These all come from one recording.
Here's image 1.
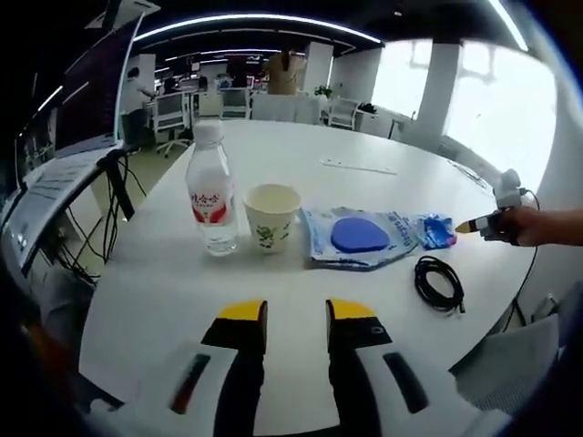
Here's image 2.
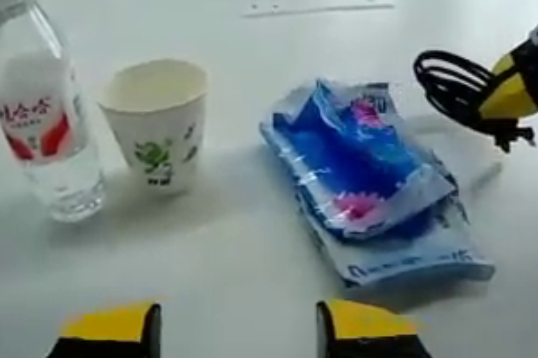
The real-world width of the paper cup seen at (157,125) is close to 0.062m.
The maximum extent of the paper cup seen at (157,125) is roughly 0.088m.
